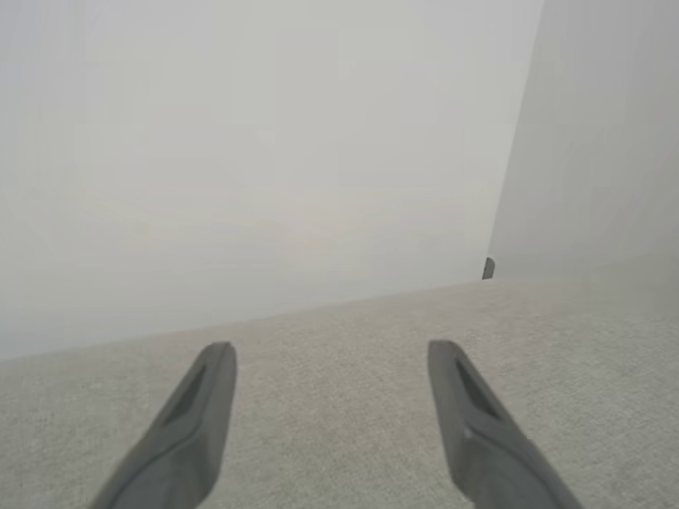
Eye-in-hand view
Taking 700 mm as the threshold, is pixel (597,389) beyond it from the camera?

no

Pixel (581,236): how much farther than the plain white wall at (101,133)?

385 mm

What is the depth value of pixel (149,392)?

279 mm

Along the viewing direction, how far away is pixel (473,485)?

74 mm

Does pixel (207,367) appear deeper in the image than pixel (362,438)?

no

